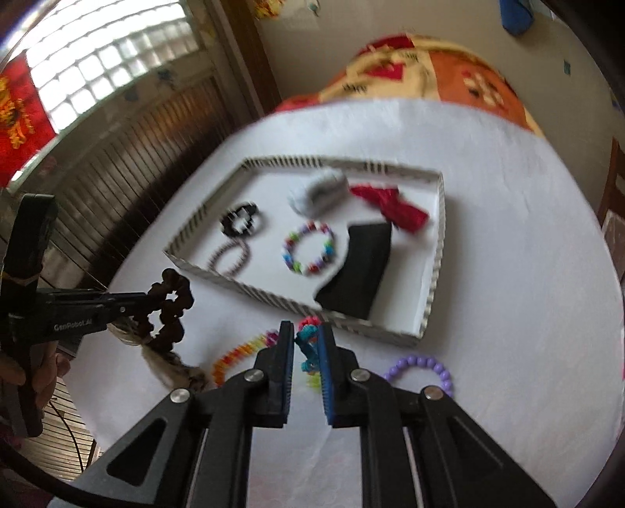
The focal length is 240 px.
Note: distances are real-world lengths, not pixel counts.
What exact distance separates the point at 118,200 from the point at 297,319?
500mm

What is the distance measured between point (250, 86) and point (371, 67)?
16.78 inches

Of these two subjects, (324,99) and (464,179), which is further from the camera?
(324,99)

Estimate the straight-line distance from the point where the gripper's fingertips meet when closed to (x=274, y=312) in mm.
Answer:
117

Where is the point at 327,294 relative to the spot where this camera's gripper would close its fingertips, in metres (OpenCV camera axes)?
(0.022, -0.012, 0.084)

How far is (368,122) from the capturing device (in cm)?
36.8

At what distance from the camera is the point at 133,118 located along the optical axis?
1.210 ft

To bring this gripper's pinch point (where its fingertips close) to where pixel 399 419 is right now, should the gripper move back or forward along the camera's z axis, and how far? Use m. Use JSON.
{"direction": "back", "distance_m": 0.076}

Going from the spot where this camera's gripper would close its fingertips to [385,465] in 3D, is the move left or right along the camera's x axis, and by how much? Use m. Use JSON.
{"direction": "right", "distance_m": 0.018}

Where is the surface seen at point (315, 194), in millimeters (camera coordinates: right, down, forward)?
(18, -92, 293)

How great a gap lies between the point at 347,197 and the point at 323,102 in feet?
0.913

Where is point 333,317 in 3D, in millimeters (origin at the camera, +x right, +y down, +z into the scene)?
(26, 41, 191)

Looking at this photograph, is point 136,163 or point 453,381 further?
point 136,163

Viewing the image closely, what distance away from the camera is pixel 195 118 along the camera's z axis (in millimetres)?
534

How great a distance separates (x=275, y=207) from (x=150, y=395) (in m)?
0.306

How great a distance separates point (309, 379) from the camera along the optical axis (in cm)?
19.6

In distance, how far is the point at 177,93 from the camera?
441 millimetres

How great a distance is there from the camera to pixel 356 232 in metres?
0.239

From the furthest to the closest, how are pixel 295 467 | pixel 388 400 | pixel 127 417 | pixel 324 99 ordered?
pixel 324 99 → pixel 127 417 → pixel 295 467 → pixel 388 400

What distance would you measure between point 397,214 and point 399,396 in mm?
213

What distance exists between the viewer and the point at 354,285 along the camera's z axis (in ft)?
0.669

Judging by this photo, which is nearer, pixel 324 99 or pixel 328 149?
pixel 328 149

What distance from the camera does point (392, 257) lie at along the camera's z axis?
0.805ft

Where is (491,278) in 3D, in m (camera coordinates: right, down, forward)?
(0.205, 0.012, 0.199)

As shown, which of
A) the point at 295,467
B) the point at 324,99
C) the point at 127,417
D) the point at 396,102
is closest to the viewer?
the point at 295,467

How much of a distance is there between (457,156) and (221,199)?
39.8 centimetres

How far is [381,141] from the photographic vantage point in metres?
0.350
